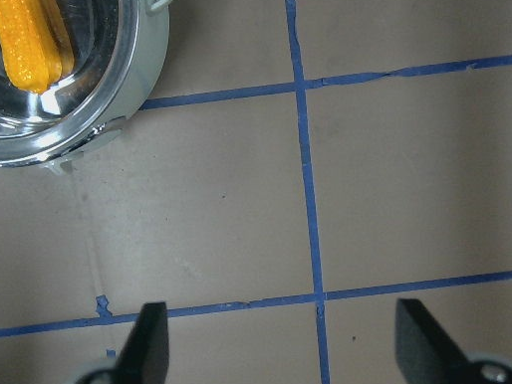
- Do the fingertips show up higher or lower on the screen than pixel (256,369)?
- Higher.
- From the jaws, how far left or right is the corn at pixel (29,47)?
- Left 19.4 centimeters.
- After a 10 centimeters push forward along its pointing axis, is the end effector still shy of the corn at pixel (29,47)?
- Yes.
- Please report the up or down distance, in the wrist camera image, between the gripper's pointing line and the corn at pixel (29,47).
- Up 12.5 centimeters.
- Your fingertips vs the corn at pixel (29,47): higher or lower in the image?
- Lower.
